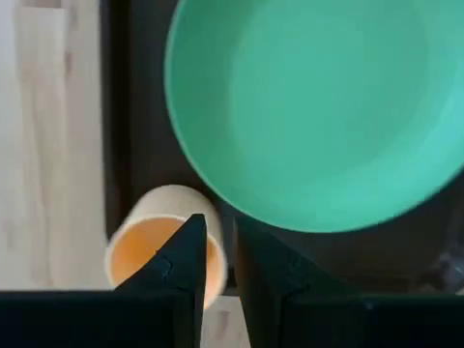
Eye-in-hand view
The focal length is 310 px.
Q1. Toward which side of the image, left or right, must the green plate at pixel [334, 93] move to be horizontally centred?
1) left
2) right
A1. 1

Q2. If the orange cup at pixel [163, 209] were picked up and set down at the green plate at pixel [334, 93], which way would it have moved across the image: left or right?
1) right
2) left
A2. 1

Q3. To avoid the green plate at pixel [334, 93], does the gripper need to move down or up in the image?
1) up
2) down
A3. 2

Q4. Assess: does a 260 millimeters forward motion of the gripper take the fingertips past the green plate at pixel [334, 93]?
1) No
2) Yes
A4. 2

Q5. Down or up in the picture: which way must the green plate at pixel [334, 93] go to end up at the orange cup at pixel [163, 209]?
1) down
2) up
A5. 1

